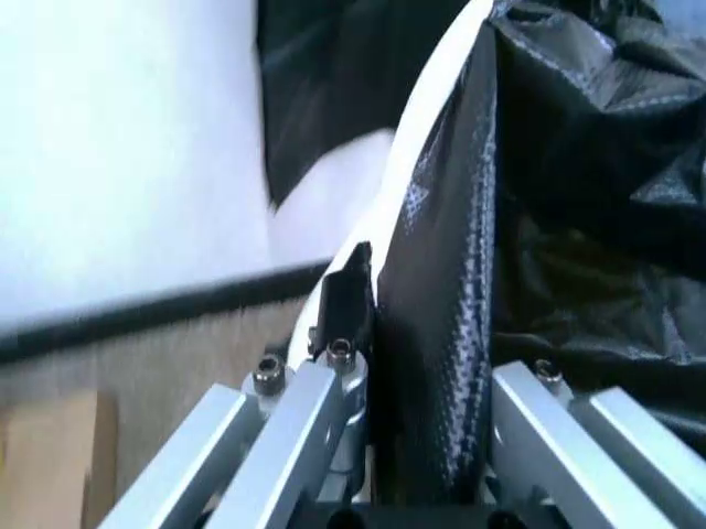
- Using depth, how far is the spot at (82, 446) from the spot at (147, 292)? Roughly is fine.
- approx. 14 cm
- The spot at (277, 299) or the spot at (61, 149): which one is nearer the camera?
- the spot at (61, 149)
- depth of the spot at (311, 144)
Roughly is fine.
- approx. 35 cm
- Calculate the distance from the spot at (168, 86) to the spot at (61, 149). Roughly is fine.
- approx. 10 cm
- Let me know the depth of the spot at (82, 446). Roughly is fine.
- approx. 37 cm
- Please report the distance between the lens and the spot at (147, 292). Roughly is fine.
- approx. 43 cm
